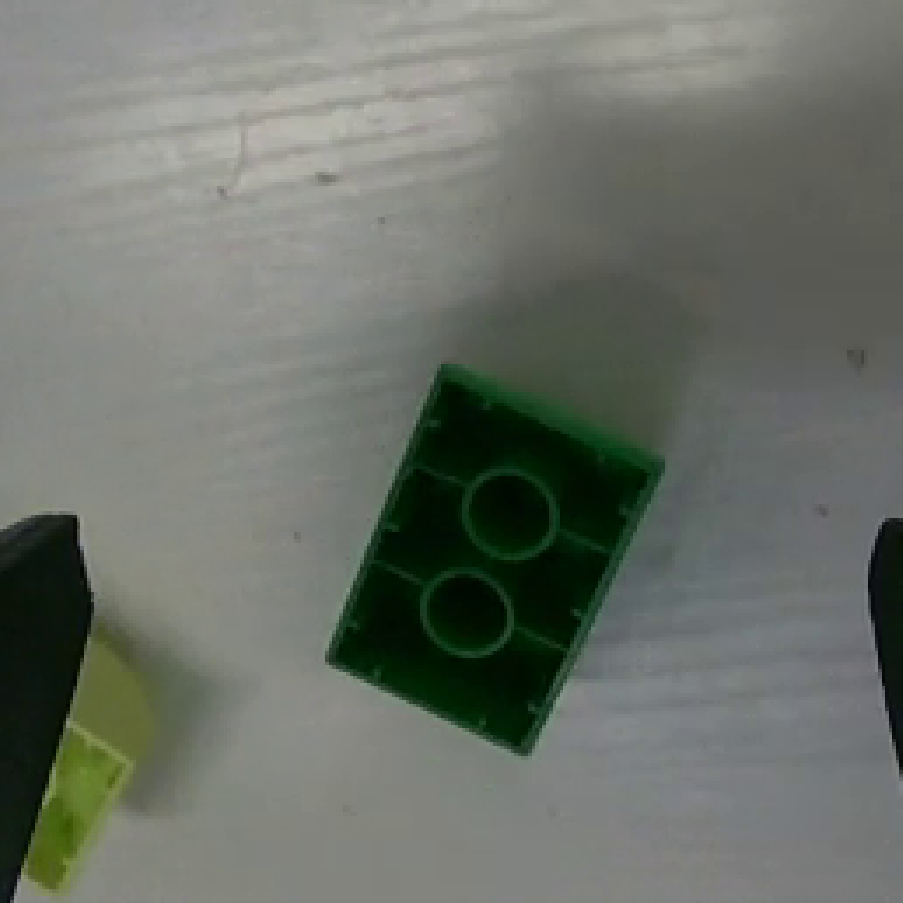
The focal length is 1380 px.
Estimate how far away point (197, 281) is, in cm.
20.4
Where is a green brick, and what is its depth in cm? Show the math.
Pixel: (516, 505)
Edges: (383, 511), (597, 608)
Span in the image = sqrt((597 - 383)^2 + (608 - 511)^2) = 235 px
Physical span: about 3.1 cm
Distance from the camera = focal length * physical span / span in the image = 1380 * 3.1 / 235 = 18.2 cm
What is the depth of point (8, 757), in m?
0.129
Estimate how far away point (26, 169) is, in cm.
20.5
